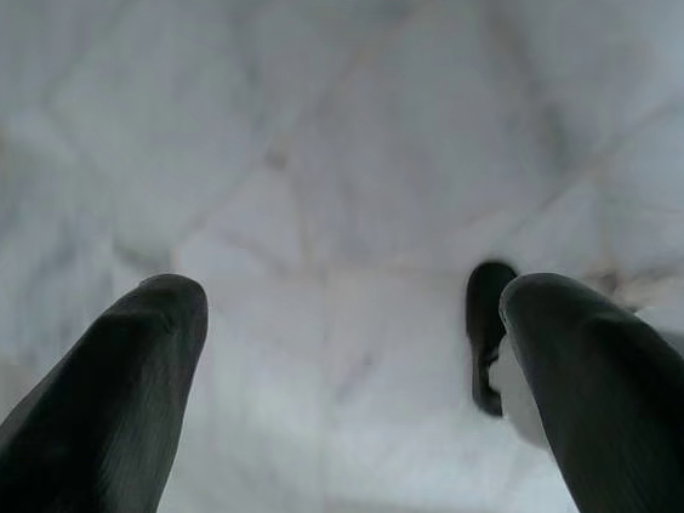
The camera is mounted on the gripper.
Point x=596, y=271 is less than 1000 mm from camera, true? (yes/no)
yes

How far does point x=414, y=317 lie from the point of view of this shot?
It's about 640 mm away.

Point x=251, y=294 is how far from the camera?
It's roughly 688 mm from the lens.

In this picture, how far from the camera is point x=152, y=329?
Around 74 mm.

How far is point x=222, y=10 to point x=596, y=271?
They're about 682 mm apart.

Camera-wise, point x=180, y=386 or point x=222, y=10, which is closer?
Point x=180, y=386, it seems.

